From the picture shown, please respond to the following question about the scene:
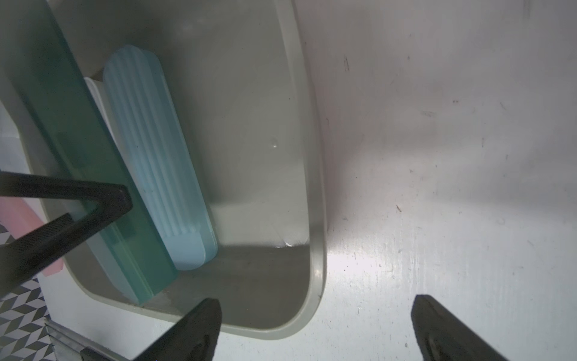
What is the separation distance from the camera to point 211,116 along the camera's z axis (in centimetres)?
19.4

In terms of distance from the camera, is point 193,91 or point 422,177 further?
point 193,91

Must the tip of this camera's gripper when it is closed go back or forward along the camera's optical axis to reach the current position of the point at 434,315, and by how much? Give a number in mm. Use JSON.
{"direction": "back", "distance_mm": 19}

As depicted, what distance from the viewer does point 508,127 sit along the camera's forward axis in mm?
120

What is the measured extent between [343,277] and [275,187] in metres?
0.095

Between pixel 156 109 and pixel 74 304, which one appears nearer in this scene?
pixel 156 109

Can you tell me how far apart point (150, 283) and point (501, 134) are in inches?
9.66

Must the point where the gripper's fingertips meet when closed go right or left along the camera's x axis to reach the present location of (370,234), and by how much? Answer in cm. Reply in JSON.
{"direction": "right", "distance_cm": 5.5}

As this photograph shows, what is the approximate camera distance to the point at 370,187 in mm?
155

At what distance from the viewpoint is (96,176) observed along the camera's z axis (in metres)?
0.123

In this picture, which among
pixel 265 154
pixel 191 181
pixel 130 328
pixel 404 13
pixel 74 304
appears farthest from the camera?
pixel 74 304

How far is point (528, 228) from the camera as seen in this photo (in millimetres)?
125

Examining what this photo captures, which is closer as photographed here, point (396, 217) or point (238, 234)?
point (396, 217)

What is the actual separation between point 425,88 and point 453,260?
112 mm

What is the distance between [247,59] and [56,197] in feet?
0.496

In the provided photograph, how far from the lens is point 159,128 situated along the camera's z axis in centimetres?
19.3

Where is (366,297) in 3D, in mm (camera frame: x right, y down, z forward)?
(62, 89, 173)

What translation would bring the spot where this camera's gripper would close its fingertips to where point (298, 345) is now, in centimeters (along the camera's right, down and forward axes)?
(-0.1, 10.6, 11.7)

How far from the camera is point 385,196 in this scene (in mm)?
152

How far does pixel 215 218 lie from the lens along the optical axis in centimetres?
21.8

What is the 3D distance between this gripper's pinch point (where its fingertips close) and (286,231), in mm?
96

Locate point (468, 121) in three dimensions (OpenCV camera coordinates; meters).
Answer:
(0.109, -0.037, 0.126)

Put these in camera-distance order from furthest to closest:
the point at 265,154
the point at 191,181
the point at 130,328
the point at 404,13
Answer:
1. the point at 130,328
2. the point at 191,181
3. the point at 265,154
4. the point at 404,13

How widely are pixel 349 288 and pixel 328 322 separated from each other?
0.044 meters

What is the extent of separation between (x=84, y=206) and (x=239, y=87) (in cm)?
13.3

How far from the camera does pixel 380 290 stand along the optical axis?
167mm

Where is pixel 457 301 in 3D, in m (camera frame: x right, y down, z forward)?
(0.119, 0.079, 0.147)
